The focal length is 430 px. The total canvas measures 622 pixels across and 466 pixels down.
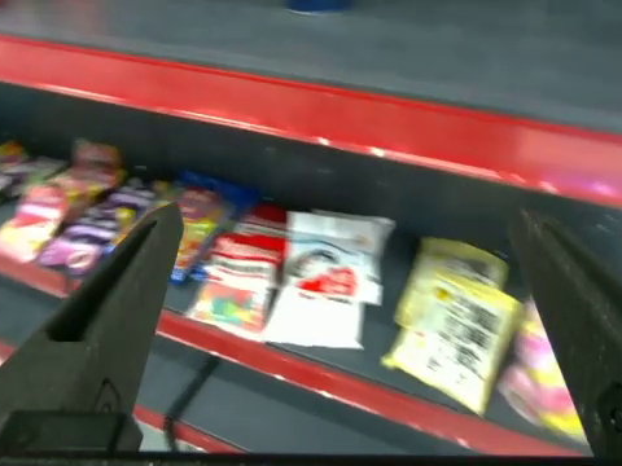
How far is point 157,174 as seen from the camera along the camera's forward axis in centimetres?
92.5

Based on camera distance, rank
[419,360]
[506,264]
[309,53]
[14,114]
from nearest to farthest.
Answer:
[309,53], [419,360], [506,264], [14,114]

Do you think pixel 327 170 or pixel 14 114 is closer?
pixel 327 170

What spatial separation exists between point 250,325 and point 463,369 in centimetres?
30.5

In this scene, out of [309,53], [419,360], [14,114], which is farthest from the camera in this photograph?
[14,114]

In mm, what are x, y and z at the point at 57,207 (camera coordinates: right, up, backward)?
(-480, 48, -803)

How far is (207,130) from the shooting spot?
2.581ft

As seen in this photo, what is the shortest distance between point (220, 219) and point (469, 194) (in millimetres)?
428

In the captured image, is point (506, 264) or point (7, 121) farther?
point (7, 121)

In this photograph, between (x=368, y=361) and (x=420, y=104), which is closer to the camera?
(x=420, y=104)

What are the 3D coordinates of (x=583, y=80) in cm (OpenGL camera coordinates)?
(19.0, 10.6, -29.4)

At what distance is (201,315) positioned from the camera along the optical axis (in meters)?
0.66

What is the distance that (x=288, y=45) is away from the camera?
13.78 inches

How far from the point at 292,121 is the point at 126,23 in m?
0.23

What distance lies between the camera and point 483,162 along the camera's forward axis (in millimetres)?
272

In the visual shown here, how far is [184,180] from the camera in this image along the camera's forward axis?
2.776ft

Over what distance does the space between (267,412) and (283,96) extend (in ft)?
2.68

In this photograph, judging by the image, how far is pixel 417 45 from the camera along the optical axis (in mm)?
347

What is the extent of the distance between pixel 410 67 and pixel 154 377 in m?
0.94

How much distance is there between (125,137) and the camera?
88.9cm

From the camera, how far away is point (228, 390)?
0.98 m

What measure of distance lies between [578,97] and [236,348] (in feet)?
1.74

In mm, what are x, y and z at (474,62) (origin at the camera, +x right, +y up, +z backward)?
(124, 128, -319)
